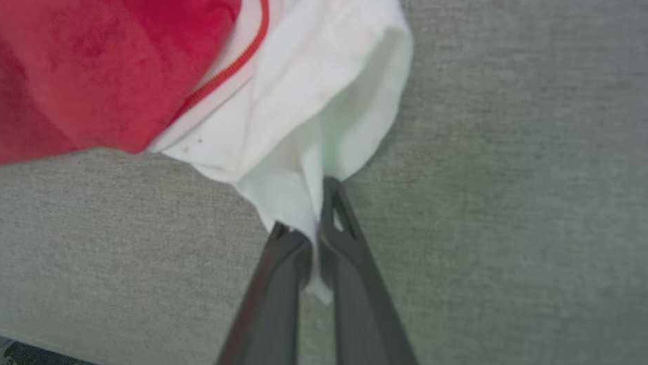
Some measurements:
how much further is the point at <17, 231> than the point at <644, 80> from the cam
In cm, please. 4.8 cm
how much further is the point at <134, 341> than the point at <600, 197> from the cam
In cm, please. 4.2 cm
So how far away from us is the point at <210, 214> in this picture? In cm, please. 12.7 cm
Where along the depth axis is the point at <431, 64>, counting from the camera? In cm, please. 10.8 cm
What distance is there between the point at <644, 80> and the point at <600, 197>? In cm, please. 3.7 cm
